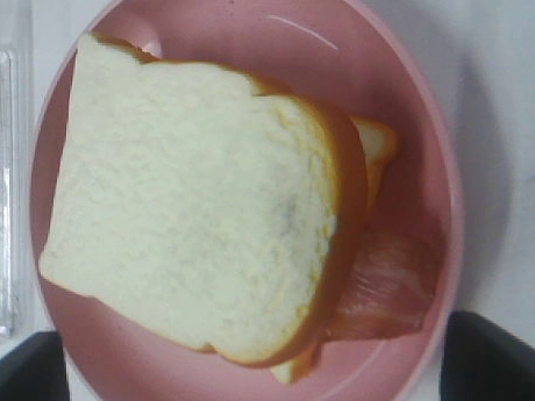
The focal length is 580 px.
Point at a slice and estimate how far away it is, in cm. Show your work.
Position in the image: (211, 213)
Opposite edges: (163, 336), (239, 72)
Size in pixels = √((239 − 163)² + (336 − 72)²) = 275 px
Real size ≈ 9.8 cm
Distance from the camera = focal length × real size ÷ size in pixels = 580 × 9.8 ÷ 275 = 20.7 cm
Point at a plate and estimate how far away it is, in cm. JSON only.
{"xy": [270, 18], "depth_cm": 23.6}
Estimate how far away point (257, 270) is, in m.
0.19
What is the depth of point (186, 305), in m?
0.21
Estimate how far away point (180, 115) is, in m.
0.20
